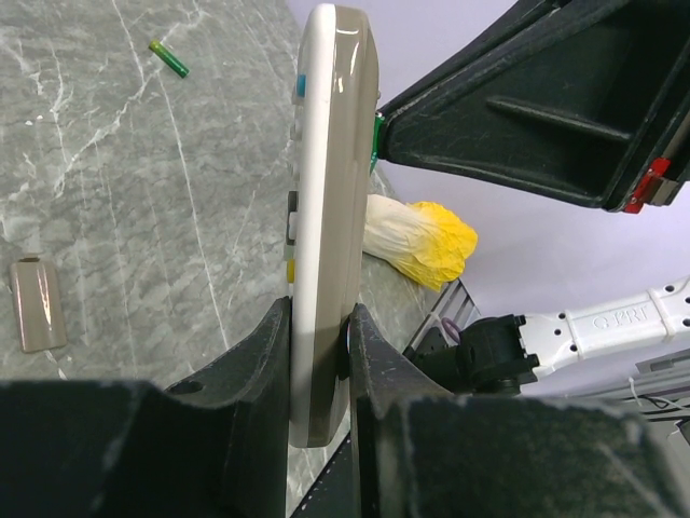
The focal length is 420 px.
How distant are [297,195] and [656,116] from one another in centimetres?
11.4

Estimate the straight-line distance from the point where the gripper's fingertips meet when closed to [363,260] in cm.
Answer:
43.0

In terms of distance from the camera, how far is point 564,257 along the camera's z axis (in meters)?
0.70

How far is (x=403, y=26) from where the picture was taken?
69.9 cm

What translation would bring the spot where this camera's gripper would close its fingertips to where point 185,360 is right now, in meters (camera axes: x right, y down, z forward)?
(-0.116, 0.059, 0.175)

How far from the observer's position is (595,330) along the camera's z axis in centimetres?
43.4

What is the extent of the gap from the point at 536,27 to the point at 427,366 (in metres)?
0.47

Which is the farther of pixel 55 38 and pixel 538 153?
pixel 55 38

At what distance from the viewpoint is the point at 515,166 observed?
142mm

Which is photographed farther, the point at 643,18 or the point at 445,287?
the point at 445,287

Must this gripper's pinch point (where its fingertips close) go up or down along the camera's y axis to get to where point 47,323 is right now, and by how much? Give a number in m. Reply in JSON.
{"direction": "down", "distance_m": 0.021}

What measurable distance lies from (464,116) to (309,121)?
2.07 inches

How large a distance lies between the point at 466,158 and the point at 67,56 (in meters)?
0.38

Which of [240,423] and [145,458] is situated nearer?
[145,458]

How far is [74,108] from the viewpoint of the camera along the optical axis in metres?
0.34

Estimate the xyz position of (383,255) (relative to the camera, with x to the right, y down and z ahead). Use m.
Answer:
(0.054, -0.009, 0.577)

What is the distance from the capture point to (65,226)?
0.30 meters

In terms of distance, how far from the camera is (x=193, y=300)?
0.35m

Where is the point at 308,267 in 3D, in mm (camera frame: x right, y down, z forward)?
(-9, 1, 116)

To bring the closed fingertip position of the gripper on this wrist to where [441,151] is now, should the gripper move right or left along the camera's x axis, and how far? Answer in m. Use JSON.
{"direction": "right", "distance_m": 0.037}

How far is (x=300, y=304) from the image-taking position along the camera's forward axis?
4.68 inches

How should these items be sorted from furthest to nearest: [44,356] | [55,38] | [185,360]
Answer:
[55,38] → [185,360] → [44,356]

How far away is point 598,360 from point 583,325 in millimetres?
376

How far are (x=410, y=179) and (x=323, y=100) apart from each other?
0.69 m

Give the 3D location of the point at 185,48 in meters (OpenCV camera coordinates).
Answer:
(-0.181, -0.245, 0.479)

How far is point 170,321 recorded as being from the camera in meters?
0.33

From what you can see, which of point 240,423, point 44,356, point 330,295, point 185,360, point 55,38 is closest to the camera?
point 240,423
